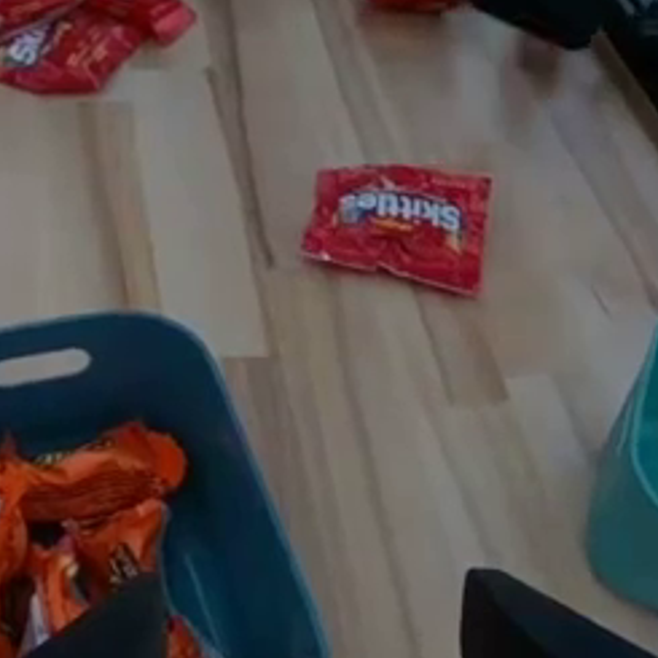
How wide should I open the fingers to get around the red candy at <398, 213>?
[A] 4 cm
[B] 8 cm
[B] 8 cm
Could you estimate how far the red candy at <398, 213> is from the camera?
[A] 40 cm
[B] 131 cm
[C] 59 cm
[D] 88 cm
[A] 40 cm
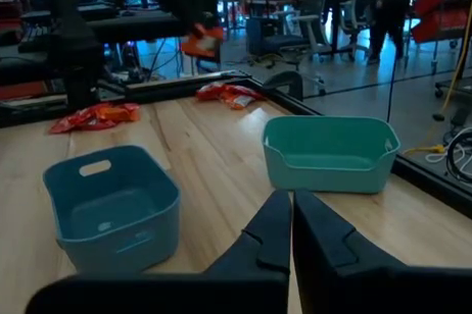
How wide should I open the fingers to get around the teal bin at <330, 153>?
[A] 7 cm
[B] 4 cm
[C] 14 cm
[D] 26 cm
[C] 14 cm
Could you estimate how far the teal bin at <330, 153> is from the camera?
[A] 73 cm
[B] 46 cm
[B] 46 cm
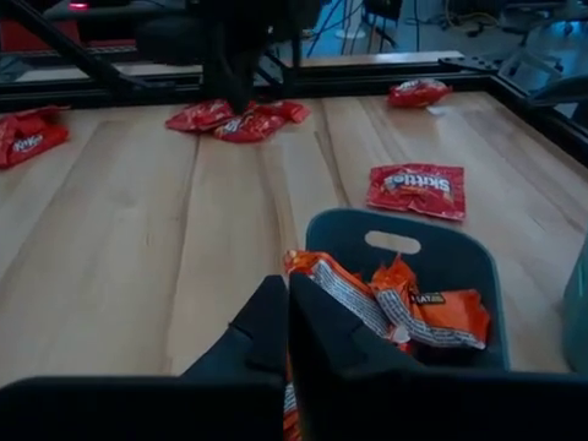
Could you estimate how far the red candy at <418, 188> is from the camera?
[A] 22 cm
[B] 35 cm
[B] 35 cm
